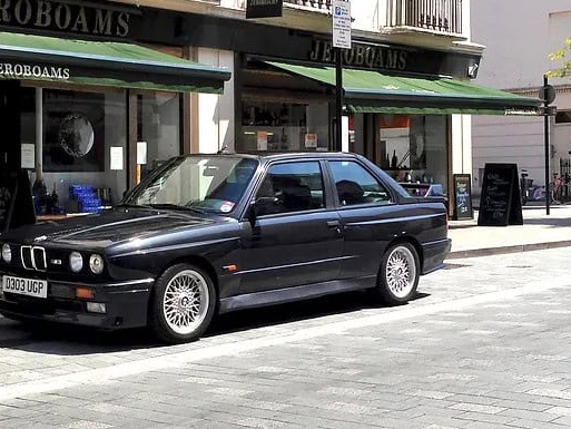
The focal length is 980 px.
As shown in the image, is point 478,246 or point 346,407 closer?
point 346,407

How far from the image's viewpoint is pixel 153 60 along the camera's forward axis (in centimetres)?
1370

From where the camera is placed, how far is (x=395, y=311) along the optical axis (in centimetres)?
998

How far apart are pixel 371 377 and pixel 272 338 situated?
192cm

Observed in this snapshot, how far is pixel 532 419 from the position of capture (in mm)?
5524

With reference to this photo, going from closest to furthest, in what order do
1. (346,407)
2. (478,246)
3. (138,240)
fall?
(346,407) → (138,240) → (478,246)

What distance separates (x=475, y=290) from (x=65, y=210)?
658cm

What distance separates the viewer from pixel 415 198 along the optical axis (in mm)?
10617

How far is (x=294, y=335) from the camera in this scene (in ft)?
28.3

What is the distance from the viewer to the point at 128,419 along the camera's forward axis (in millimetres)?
5697

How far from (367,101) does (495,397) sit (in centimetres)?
1196

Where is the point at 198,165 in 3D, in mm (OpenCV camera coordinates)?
(-837, -472, 9432)

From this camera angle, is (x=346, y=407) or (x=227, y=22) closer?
(x=346, y=407)

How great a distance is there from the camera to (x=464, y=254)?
15871mm

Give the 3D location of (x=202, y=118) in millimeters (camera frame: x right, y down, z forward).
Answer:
(-1437, -1648, 16847)

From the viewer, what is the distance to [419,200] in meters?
10.7

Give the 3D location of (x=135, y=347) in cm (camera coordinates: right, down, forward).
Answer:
(-125, 110, 811)

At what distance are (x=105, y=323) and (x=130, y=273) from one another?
44cm

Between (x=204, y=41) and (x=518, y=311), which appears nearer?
(x=518, y=311)

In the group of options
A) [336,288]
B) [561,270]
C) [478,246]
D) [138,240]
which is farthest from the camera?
[478,246]

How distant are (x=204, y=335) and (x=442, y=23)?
48.1 ft

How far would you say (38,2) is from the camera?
14.0 m

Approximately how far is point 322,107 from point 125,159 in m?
5.15
